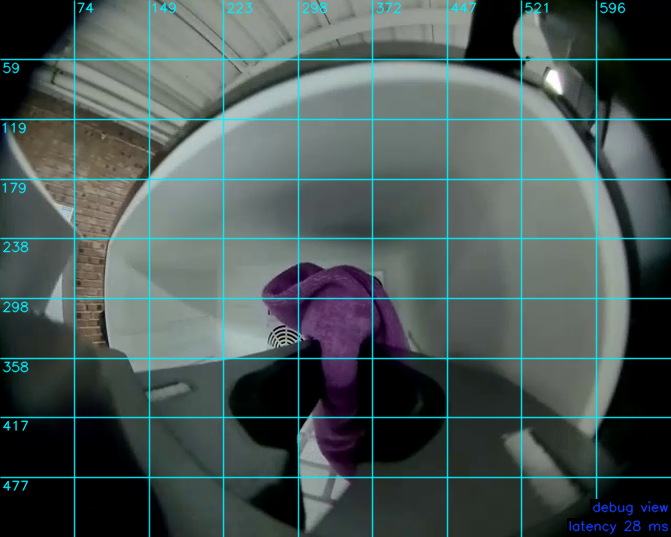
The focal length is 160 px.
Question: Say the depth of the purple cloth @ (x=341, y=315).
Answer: ~3.6 in

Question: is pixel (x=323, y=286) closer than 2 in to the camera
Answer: no

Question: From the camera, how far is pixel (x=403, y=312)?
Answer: ~7.6 in

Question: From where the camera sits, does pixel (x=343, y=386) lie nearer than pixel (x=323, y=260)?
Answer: yes

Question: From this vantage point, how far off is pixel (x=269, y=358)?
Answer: ~2.6 in

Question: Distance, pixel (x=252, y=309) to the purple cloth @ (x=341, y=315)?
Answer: ~8.8 in

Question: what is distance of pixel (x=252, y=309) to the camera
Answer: ~9.8 in

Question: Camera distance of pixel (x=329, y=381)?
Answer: ~3.4 in

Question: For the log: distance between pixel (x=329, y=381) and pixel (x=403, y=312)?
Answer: ~5.5 in

